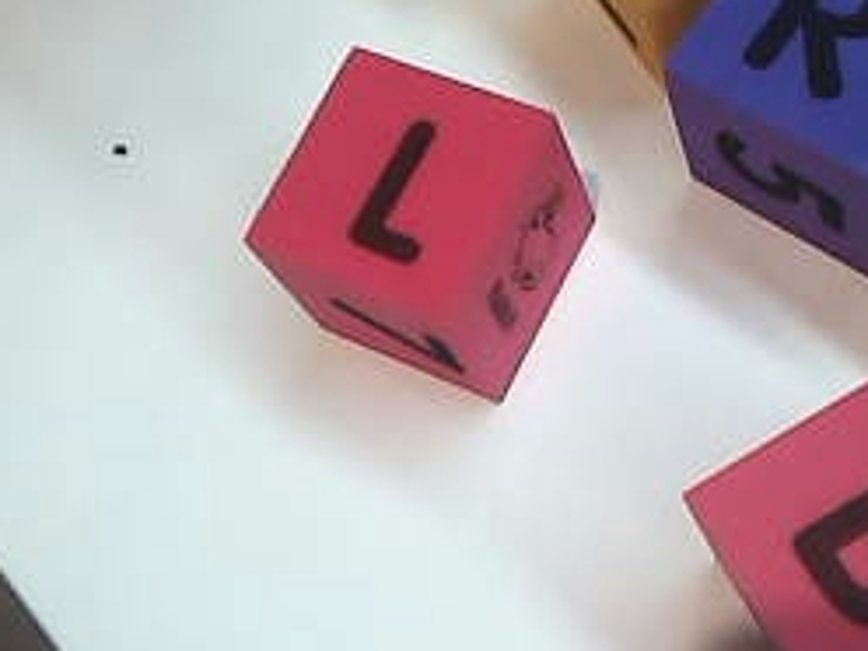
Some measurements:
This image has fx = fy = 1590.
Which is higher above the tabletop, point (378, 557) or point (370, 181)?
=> Point (370, 181)
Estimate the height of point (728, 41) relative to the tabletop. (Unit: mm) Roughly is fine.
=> 50 mm
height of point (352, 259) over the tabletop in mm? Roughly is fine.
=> 51 mm
